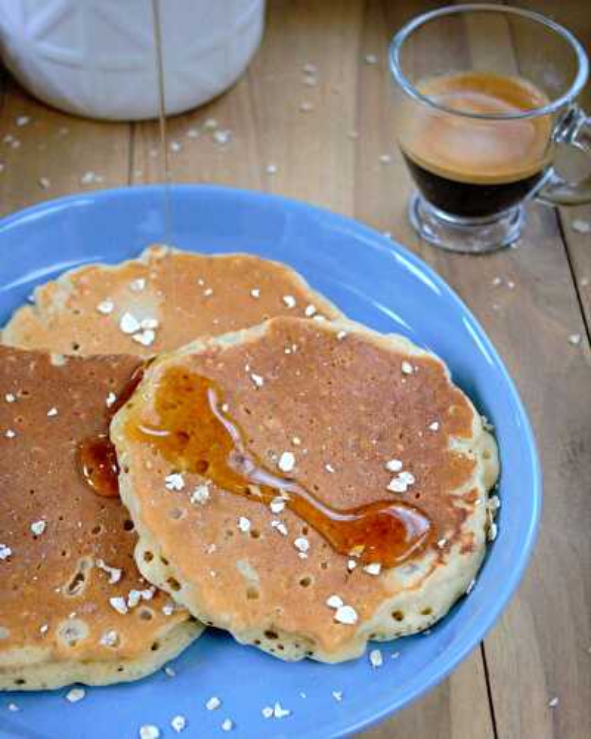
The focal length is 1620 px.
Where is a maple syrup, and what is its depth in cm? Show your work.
Pixel: (247, 475)
Opposite edges: (132, 416), (415, 552)
Size in the image = √((415 - 132)² + (552 - 416)²) = 314 px
True size ≈ 8.9 cm
Depth = focal length · true size / size in the image = 1620 · 8.9 / 314 = 45.9 cm
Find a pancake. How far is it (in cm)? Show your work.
Pixel: (291, 454)
Opposite edges: (111, 436), (492, 528)
Size in the image = √((492 - 111)² + (528 - 436)²) = 392 px
True size ≈ 11.2 cm
Depth = focal length · true size / size in the image = 1620 · 11.2 / 392 = 46.3 cm
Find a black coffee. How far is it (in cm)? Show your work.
Pixel: (477, 144)
Opposite edges: (420, 189), (542, 93)
Size in the image = √((542 - 420)² + (189 - 93)²) = 155 px
True size ≈ 5.3 cm
Depth = focal length · true size / size in the image = 1620 · 5.3 / 155 = 55.4 cm
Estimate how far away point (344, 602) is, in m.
0.445
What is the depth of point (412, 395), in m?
0.486
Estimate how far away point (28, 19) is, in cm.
56.7
